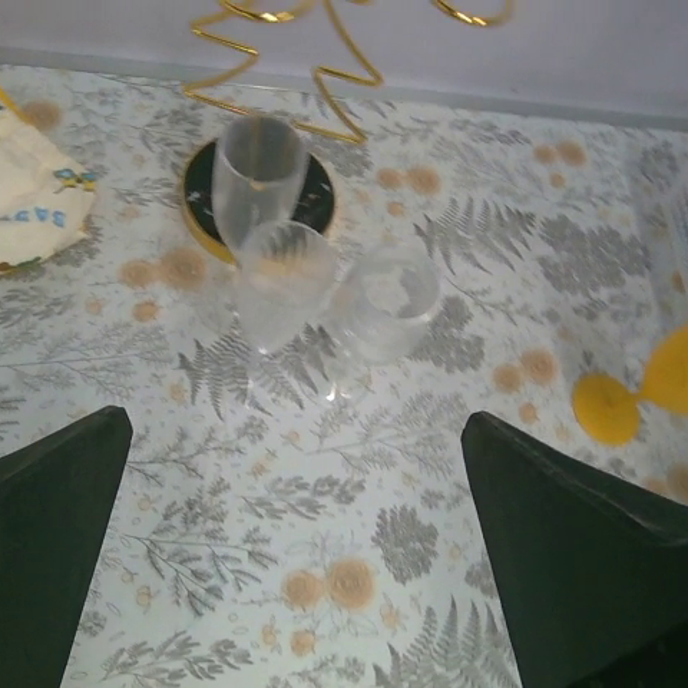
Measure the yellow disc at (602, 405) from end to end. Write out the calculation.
Physical size ≈ 7.5 cm
Opposite edges: (578, 381), (633, 436)
Size in the image = sqrt((633 - 578)^2 + (436 - 381)^2) = 78 px
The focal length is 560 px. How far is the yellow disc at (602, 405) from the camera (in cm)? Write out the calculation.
Distance = focal length * physical size / size in the image = 560 * 7.5 / 78 = 53.8 cm
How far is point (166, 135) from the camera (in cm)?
57.6
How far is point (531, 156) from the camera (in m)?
0.67
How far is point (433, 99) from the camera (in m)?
0.68
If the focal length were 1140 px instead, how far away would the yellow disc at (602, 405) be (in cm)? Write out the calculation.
Distance = focal length * physical size / size in the image = 1140 * 7.5 / 78 = 109.6 cm
